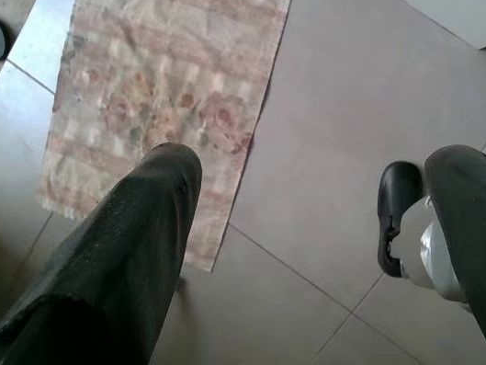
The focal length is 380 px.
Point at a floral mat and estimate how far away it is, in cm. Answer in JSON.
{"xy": [171, 52], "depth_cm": 65.5}
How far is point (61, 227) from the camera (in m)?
0.72
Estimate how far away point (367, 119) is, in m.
0.63
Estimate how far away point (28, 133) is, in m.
0.71
